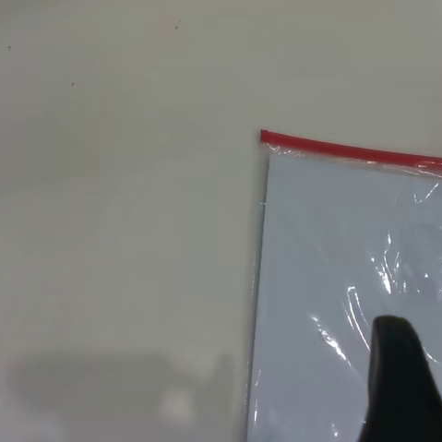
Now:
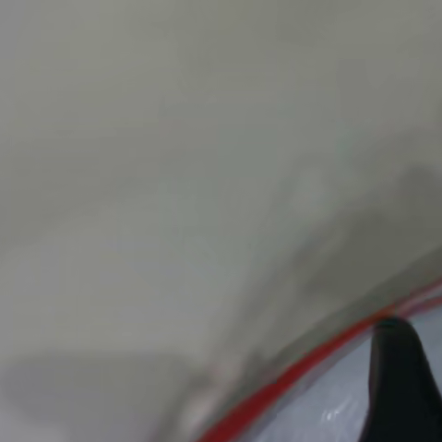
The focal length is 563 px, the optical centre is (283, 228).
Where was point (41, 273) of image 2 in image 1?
[201, 215]
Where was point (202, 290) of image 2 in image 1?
[310, 259]
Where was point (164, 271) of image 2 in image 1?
[285, 238]
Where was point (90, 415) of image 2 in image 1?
[212, 325]
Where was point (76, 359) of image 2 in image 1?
[211, 282]
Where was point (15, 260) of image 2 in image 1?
[186, 201]
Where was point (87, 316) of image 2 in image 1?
[225, 254]
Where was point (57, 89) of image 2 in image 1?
[240, 89]
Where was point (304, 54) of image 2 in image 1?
[426, 104]
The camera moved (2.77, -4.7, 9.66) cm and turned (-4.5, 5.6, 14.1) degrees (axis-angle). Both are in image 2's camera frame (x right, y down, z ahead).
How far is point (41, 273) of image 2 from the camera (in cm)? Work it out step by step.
Same point in image 1: (201, 215)
Lens distortion: small
With the camera's turn undone = (201, 215) rotated by (4.5, -5.6, -14.1) degrees = (138, 198)
Parallax in x = 138 - 41 = 97 px
Pixels from centre = 138 - 283 = -145 px
Depth = (focal length × move right - pixels from centre × move ahead) / parallax = (563 × 2.77 - (-145) × 9.66) / 97 = (1559.51 - (-1400.7)) / 97 = 2960.21 / 97 = 30.5 cm
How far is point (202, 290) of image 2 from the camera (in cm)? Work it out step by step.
Same point in image 1: (310, 259)
Lens distortion: small
With the camera's turn undone = (310, 259) rotated by (4.5, -5.6, -14.1) degrees = (257, 214)
Parallax in y = 214 - 290 = -76 px
Pixels from centre = 214 - 228 = -14 px
Depth = (focal length × move down - pixels from centre × move ahead) / parallax = (563 × (-4.7) - (-14) × 9.66) / (-76) = (-2646.1 - (-135.24)) / (-76) = -2510.86 / (-76) = 33.0 cm
